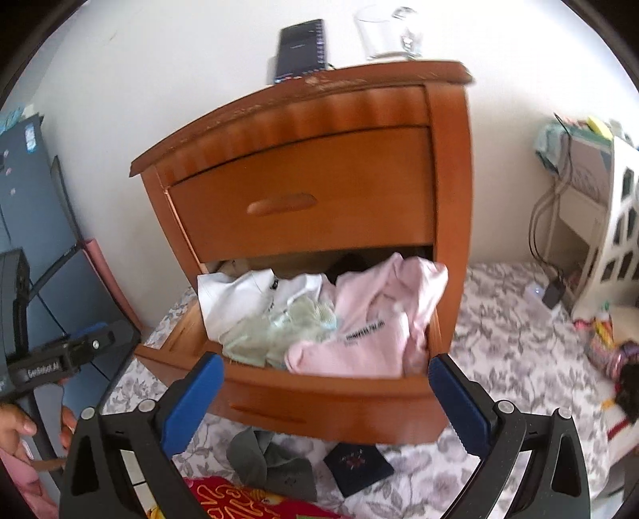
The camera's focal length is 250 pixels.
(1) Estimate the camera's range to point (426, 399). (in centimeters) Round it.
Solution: Relative to the camera, point (426, 399) sits at a depth of 15 cm.
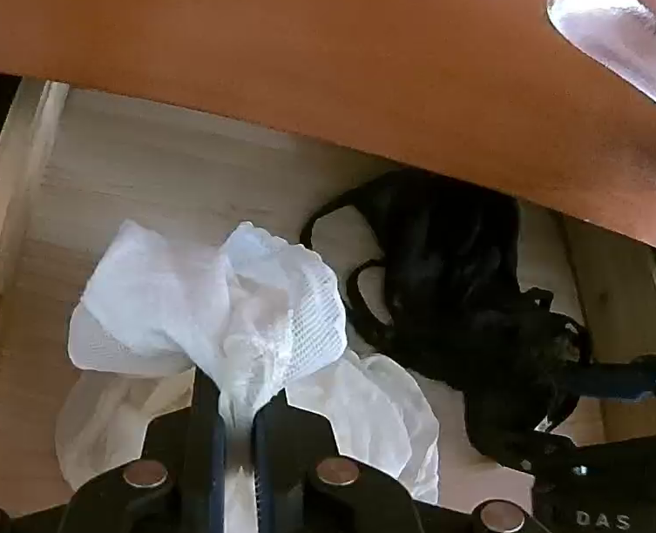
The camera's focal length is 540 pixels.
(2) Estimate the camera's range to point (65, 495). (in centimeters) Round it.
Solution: Relative to the camera, point (65, 495) sits at a depth of 16 cm.
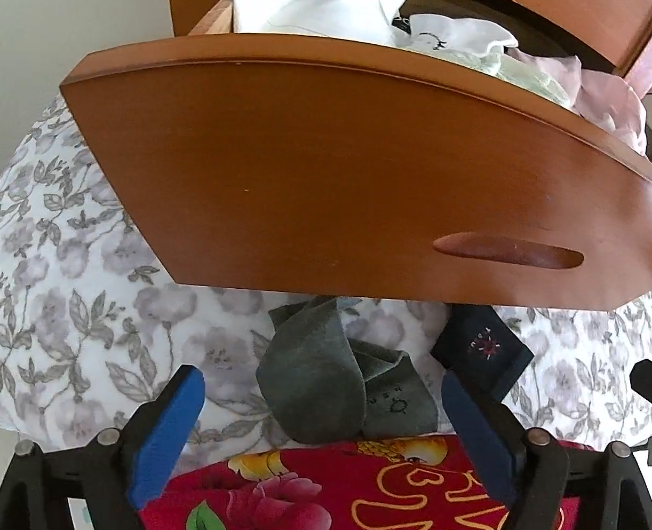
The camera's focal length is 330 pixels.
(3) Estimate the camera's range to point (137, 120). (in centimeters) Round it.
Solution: Relative to the camera, point (137, 120) sits at a depth of 8 cm.
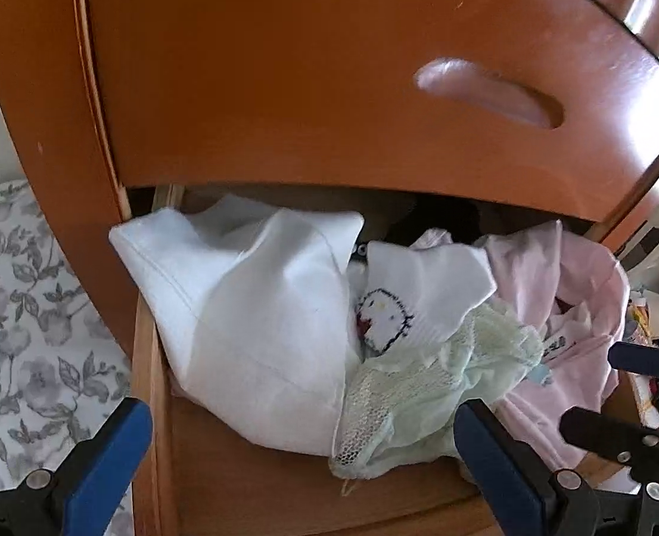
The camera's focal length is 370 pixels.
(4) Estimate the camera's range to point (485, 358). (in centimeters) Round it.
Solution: Relative to the camera, point (485, 358) sits at a depth of 20 cm.
